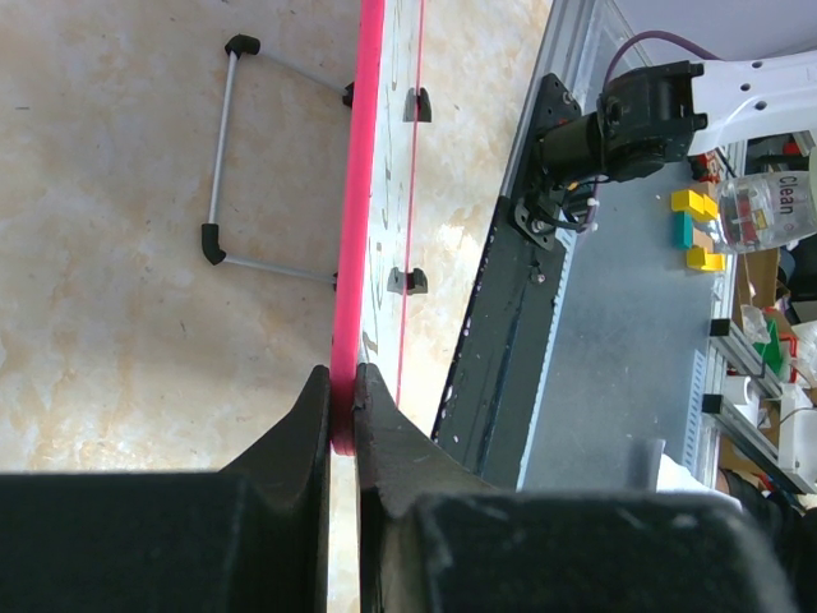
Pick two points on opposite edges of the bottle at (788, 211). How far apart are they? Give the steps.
Actual size ~ 10.2 cm
Edges: (777, 173), (796, 239)
Apparent size = sqrt((796 - 777)**2 + (239 - 173)**2) = 69 px
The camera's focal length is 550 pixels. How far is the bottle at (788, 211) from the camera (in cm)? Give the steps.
Distance = focal length * actual size / apparent size = 550 * 10.2 / 69 = 81.3 cm
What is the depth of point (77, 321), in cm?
29.7
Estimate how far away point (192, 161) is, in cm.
34.7
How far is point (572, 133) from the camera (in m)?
0.54
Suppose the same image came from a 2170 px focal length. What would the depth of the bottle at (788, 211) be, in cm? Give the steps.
Distance = focal length * actual size / apparent size = 2170 * 10.2 / 69 = 320.8 cm
